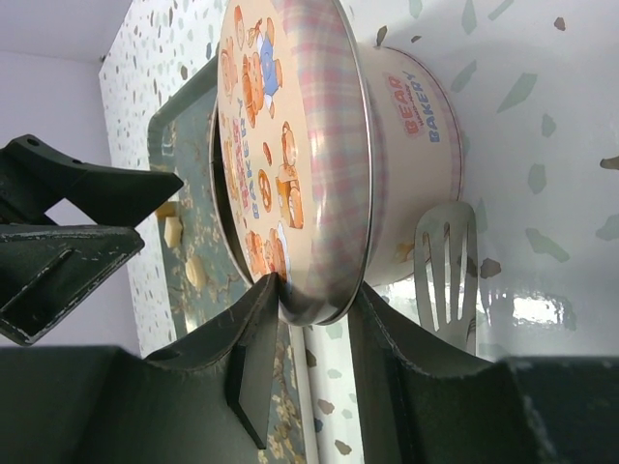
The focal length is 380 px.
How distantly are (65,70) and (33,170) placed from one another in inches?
27.28

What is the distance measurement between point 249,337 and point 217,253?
0.324 metres

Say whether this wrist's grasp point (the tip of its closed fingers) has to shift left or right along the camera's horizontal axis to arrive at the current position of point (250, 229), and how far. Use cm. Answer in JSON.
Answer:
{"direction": "left", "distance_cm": 2.8}

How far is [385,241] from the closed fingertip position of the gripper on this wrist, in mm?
34

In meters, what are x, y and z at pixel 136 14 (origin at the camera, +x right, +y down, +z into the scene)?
(-0.253, -0.313, 0.527)

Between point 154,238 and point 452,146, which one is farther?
point 154,238

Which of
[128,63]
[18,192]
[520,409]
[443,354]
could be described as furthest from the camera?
[128,63]

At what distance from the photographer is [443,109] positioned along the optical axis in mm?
168

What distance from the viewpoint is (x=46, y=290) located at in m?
0.207

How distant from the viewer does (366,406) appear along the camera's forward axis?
9.5 centimetres

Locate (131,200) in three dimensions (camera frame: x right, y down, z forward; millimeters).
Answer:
(-142, -28, 288)

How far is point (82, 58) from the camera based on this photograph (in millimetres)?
789

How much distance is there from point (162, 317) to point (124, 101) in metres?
0.376

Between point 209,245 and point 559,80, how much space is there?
0.345 m

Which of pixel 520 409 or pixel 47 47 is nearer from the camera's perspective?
pixel 520 409

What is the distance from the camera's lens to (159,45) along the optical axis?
47.1 cm

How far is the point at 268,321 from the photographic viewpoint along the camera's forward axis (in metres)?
0.112

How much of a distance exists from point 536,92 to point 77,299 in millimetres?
242

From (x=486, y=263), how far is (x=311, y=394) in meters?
0.191

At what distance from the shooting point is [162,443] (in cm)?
4.5

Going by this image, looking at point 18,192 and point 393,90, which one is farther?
point 18,192

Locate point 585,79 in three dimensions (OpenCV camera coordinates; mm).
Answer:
(94, -55, 132)

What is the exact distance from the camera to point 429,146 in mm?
157

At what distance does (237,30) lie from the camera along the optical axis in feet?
0.456

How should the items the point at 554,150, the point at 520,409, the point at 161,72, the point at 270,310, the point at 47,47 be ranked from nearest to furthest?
the point at 520,409
the point at 270,310
the point at 554,150
the point at 161,72
the point at 47,47

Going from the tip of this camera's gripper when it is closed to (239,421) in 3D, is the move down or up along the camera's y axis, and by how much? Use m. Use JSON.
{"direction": "down", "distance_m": 0.018}

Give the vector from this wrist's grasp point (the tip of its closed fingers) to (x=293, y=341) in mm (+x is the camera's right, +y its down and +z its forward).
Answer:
(-17, 63, 147)
